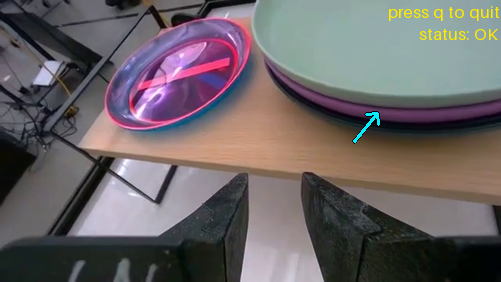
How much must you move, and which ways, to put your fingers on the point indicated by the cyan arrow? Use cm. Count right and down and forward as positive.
5.4, -2.5, 3.0
